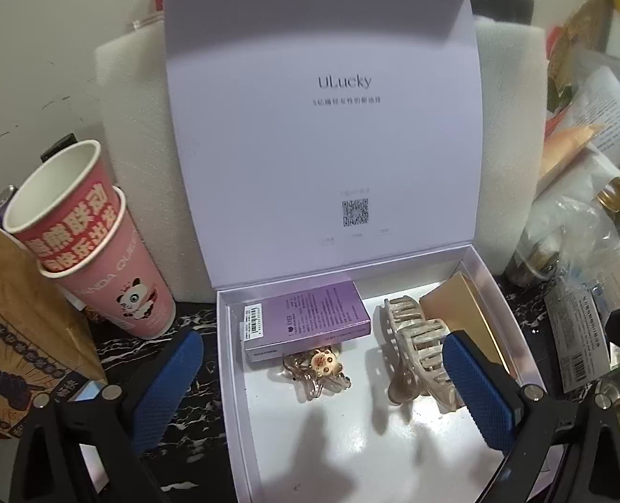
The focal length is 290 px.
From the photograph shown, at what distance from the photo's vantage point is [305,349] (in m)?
0.198

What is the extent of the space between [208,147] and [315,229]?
0.092 metres

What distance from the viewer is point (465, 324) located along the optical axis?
19.6 cm

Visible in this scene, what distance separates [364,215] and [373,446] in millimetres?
179

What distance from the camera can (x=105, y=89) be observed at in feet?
0.460

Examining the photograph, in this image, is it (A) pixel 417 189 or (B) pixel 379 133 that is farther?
(A) pixel 417 189

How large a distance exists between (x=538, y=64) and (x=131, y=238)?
335 mm

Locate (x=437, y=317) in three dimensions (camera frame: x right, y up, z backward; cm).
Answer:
(10.3, -5.4, -21.5)

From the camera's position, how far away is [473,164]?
0.651ft

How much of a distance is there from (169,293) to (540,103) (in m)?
0.366

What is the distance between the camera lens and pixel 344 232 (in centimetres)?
20.8

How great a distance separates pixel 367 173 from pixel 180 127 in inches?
5.07

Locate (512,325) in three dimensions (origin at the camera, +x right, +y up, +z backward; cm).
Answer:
(16.1, -6.0, -18.6)

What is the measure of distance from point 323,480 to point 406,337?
0.129m

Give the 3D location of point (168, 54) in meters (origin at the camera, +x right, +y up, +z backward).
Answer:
(-0.091, 0.123, -0.136)

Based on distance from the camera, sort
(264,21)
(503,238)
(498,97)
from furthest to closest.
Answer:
1. (503,238)
2. (498,97)
3. (264,21)

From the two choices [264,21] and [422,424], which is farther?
[422,424]

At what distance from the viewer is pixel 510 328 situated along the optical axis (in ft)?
0.617

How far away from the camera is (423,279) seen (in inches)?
10.27

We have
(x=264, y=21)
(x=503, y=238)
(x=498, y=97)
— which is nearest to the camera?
(x=264, y=21)

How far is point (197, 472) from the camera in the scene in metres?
0.173

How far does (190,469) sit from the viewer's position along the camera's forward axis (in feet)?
0.570

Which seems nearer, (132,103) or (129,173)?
(132,103)
